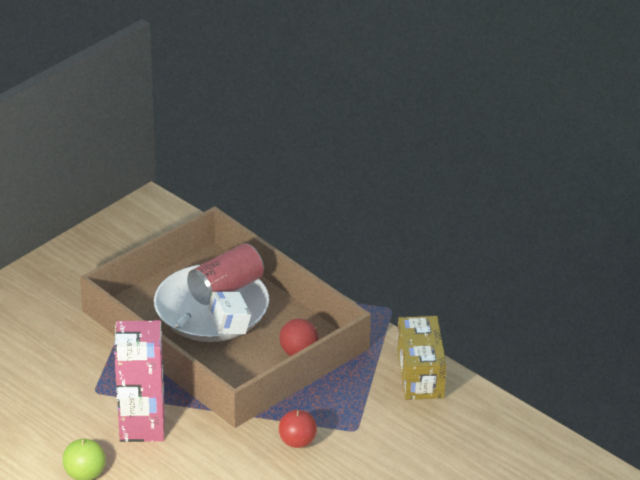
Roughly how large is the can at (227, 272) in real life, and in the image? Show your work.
Real size ≈ 13.4 cm
Opposite edges: (190, 291), (260, 256)
Size in pixels = √((260 - 190)² + (291 - 256)²) = 78 px
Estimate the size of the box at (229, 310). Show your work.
Real size ≈ 7.1 cm
Opposite edges: (229, 292), (229, 333)
Size in pixels = 333 - 292 = 41 px
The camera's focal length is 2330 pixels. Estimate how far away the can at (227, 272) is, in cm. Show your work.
Distance from the camera = focal length × real size / size in pixels = 2330 × 13.4 / 78 = 400.3 cm
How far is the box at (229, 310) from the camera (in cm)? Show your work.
Distance from the camera = focal length × real size / size in pixels = 2330 × 7.1 / 41 = 403.5 cm
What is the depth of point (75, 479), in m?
3.64
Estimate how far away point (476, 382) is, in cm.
385.4
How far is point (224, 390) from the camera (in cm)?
373.1
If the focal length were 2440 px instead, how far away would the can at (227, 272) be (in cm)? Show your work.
Distance from the camera = focal length × real size / size in pixels = 2440 × 13.4 / 78 = 419.2 cm
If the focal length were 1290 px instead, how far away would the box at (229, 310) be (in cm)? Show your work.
Distance from the camera = focal length × real size / size in pixels = 1290 × 7.1 / 41 = 223.4 cm
